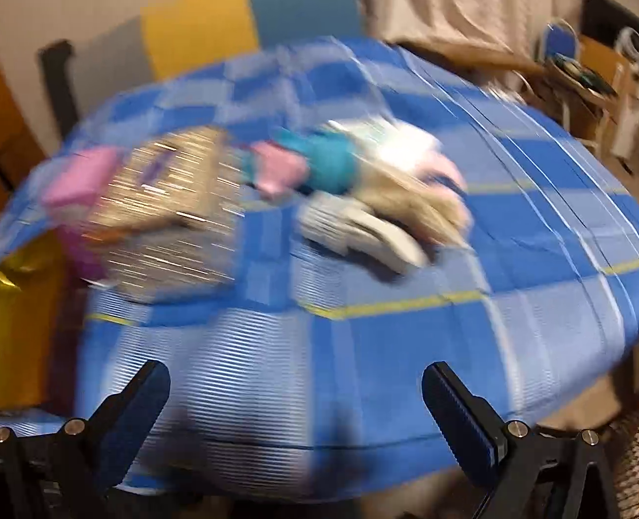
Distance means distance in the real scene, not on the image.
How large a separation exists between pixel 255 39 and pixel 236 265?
0.922 meters

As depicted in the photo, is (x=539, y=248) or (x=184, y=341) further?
(x=539, y=248)

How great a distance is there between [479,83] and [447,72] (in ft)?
1.098

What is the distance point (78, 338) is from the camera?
23.4cm

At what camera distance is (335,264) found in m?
0.280

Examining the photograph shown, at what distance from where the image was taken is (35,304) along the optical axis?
0.286 m

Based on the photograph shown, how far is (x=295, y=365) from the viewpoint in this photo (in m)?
0.216

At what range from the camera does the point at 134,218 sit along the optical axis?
201 millimetres

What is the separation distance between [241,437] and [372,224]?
0.196m

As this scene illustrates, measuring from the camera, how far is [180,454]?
17.5 centimetres

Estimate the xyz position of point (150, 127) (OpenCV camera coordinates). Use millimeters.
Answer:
(-397, -324, 596)

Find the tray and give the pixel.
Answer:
[2, 332]

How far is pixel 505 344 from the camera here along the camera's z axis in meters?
0.211

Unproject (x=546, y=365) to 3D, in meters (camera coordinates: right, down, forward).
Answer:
(0.197, 0.087, 0.194)

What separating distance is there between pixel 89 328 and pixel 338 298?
0.818ft

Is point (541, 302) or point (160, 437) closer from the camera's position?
point (160, 437)

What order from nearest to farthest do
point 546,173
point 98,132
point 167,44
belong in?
point 546,173 → point 98,132 → point 167,44

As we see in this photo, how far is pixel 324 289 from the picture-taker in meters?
0.264
